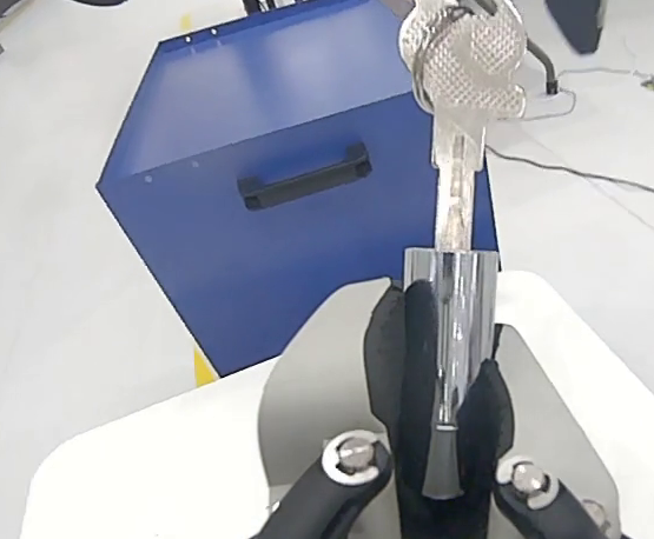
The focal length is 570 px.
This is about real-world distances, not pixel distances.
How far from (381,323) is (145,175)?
1.865 feet

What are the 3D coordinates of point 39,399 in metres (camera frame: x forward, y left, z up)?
(1.783, 0.834, -0.384)

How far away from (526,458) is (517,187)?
203.6 cm

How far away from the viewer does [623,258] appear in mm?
1519

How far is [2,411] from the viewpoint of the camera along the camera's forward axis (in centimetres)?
178.5

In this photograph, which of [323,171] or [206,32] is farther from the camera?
[206,32]

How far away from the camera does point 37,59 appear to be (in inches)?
227.59

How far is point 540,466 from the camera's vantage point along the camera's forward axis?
0.265ft

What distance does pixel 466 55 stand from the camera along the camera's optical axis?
0.112 meters

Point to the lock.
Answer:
(462, 301)

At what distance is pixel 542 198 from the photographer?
1.881 m

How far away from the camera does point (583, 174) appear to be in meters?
1.922

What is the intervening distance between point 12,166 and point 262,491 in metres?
3.566

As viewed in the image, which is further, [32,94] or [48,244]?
[32,94]

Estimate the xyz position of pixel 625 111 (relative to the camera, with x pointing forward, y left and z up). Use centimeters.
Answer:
(219.6, -120.7, 66.4)

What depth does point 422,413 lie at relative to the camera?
0.106 m

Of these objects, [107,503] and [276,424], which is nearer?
[276,424]

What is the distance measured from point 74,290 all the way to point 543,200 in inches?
67.06
